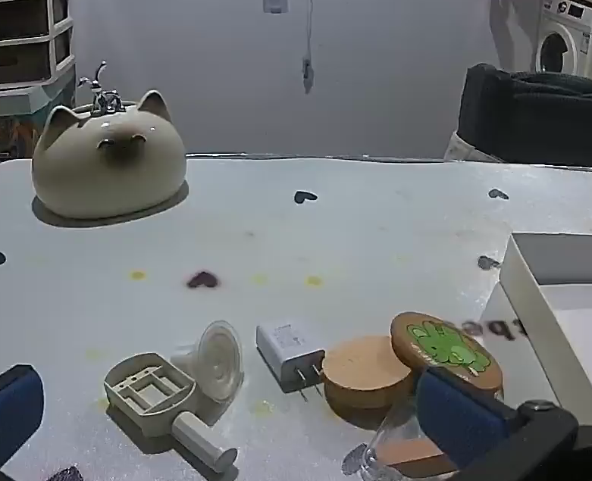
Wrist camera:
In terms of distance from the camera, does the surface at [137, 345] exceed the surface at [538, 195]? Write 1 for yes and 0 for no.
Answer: 0
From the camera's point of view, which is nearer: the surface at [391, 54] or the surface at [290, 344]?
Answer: surface at [290, 344]
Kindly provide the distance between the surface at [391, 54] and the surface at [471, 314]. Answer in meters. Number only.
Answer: 0.927
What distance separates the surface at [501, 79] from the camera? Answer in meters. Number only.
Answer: 0.868
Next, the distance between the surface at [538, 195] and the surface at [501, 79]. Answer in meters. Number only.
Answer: 0.263
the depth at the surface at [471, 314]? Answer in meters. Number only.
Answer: 0.485
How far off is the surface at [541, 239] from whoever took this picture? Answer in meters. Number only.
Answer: 0.513
